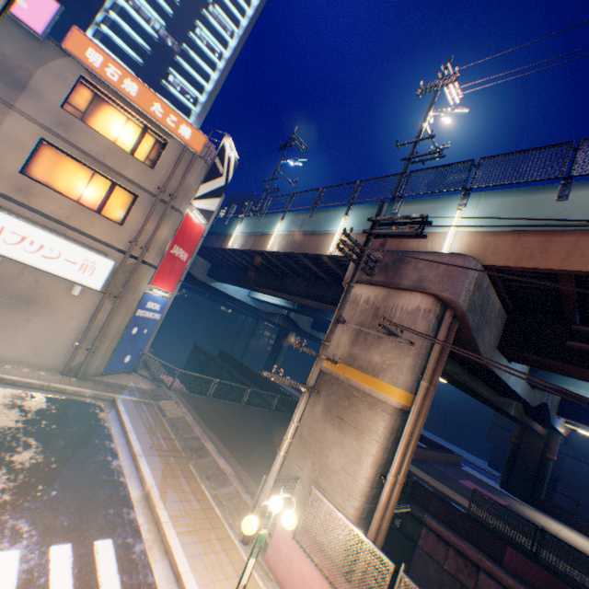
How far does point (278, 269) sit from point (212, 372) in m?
16.5

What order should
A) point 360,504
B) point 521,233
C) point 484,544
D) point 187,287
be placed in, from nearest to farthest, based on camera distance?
point 360,504, point 521,233, point 484,544, point 187,287

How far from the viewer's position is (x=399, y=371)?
823 cm

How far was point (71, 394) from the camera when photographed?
11.5m

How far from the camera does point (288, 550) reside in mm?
6809

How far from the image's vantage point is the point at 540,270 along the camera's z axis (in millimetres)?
7609

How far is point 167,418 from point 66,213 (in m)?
9.42

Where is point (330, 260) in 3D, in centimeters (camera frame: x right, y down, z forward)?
(178, -165, 1445)

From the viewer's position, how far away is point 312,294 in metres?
18.3

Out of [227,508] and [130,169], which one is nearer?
[227,508]

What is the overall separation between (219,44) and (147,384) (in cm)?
4731

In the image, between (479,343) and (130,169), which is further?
(130,169)

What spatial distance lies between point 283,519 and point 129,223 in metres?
13.1

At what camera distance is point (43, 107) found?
11078 mm

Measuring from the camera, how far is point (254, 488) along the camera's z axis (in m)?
9.79

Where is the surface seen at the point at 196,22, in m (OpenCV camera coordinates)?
(-12.98, -36.01, 39.00)

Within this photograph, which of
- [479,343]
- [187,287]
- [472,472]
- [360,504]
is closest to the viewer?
[360,504]

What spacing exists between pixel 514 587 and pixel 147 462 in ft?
46.7

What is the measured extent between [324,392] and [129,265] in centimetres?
1053

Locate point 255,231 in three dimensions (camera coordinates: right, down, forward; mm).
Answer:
(-2557, -4121, 19250)

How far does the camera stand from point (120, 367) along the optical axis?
1507 centimetres

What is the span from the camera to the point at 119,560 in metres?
5.86

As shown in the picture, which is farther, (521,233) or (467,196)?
(467,196)
